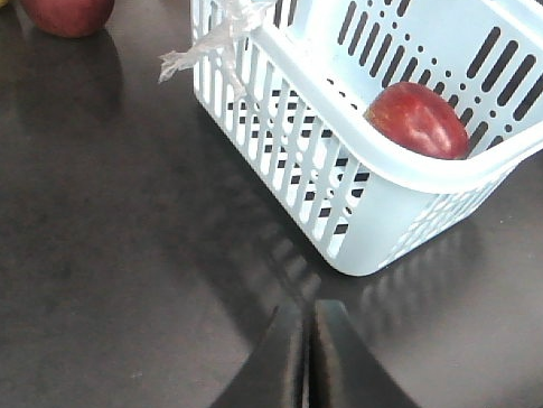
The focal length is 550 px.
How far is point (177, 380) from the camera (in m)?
0.320
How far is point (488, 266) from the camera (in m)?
0.424
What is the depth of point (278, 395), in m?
0.079
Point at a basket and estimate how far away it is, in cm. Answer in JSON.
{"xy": [357, 24], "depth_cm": 49.3}
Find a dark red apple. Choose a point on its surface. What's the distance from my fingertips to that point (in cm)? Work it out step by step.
Where the fingertips would meet: pixel (309, 336), depth ≈ 12.0 cm
Dark red apple: pixel (406, 112), depth ≈ 40.2 cm
Ahead = object depth − fingertip depth = 40.2 − 12.0 = 28.2 cm
Right of the fingertips ≈ 7.2 cm
Down from the fingertips ≈ -9.2 cm
Straight-line distance = √(ahead² + right² + down²) = √(28.2² + 7.2² + (-9.2)²) = 30.5 cm
